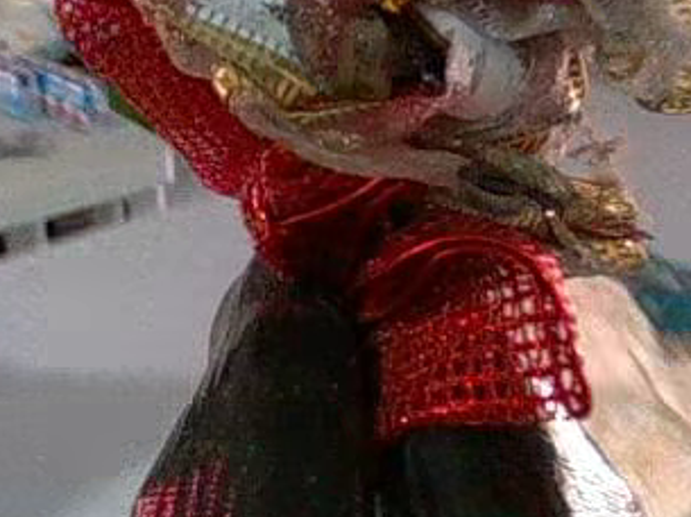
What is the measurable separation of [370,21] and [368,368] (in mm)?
26

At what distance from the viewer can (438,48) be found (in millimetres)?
69

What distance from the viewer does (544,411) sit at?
0.067 meters

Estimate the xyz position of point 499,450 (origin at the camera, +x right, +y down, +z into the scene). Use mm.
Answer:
(10, 13, 65)

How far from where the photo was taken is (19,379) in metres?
0.284

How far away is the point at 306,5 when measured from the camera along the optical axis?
0.213 ft

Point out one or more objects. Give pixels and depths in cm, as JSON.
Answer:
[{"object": "red-and-gold ribbon bow", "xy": [377, 19], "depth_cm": 6.6}]

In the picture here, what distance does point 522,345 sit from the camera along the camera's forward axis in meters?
0.067

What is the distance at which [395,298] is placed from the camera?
0.238 feet

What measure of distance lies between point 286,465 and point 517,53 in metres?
0.035

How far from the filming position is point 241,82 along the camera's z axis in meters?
0.068

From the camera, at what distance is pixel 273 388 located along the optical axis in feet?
0.213

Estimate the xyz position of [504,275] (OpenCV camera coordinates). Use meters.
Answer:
(0.012, 0.001, 0.070)
